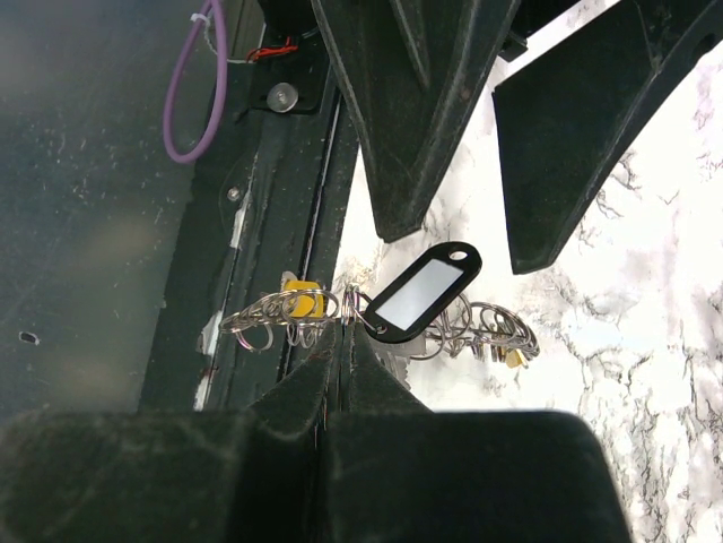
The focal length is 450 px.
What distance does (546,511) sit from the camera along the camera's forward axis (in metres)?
0.03

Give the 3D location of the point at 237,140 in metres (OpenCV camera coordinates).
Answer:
(-0.119, -0.125, 0.417)

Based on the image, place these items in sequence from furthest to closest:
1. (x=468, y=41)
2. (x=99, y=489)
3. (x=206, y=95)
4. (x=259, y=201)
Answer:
(x=206, y=95)
(x=259, y=201)
(x=468, y=41)
(x=99, y=489)

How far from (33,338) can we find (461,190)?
0.42 meters

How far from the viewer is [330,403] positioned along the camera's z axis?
0.278ft

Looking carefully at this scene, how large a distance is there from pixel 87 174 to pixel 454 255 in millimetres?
438

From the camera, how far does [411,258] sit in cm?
36.7

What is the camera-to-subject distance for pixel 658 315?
0.32 meters

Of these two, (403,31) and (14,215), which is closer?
(403,31)

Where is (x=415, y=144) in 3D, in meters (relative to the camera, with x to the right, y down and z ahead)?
(0.012, -0.030, 0.104)

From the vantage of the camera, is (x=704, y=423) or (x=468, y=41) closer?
(x=468, y=41)

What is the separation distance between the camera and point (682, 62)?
126 mm

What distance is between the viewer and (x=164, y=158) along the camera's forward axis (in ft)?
1.41

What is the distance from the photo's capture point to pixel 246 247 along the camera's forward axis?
397 mm

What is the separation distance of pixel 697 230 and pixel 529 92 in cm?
26.0

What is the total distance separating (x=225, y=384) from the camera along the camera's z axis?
37.8 centimetres

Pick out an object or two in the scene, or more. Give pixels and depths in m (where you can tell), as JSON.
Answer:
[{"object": "black tag", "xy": [420, 292], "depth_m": 0.146}, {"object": "keyring", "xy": [266, 317]}]

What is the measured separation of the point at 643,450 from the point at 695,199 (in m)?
0.19
